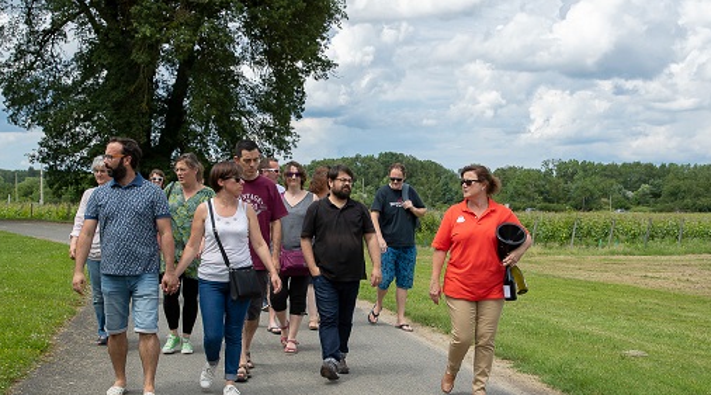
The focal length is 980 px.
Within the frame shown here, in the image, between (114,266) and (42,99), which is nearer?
(114,266)

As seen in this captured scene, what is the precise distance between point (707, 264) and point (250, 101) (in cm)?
1821

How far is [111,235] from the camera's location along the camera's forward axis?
24.5 ft

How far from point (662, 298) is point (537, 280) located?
3.59 metres

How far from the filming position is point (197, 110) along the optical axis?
109 feet

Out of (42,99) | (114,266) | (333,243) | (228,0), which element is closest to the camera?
(114,266)

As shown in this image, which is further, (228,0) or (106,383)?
(228,0)

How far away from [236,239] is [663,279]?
2377cm

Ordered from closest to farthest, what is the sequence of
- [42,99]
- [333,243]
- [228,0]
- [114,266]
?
1. [114,266]
2. [333,243]
3. [228,0]
4. [42,99]

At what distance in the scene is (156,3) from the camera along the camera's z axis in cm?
3114

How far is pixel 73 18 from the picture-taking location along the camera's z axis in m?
36.6

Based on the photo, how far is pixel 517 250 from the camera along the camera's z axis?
7909 millimetres

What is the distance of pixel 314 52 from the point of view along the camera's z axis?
35.2 metres

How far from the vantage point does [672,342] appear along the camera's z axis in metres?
13.6

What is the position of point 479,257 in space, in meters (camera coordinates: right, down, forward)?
(1.01, 0.49, 8.01)

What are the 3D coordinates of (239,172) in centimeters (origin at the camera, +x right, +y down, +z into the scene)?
(-94, -21, 791)

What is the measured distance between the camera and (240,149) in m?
8.93

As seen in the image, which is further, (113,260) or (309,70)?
(309,70)

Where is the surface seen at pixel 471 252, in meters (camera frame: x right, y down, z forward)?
(0.95, 0.45, 8.04)

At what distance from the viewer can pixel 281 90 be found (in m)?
37.0

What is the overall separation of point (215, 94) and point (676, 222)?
32563 millimetres

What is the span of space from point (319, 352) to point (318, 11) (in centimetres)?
2500

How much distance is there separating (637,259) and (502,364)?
31941mm
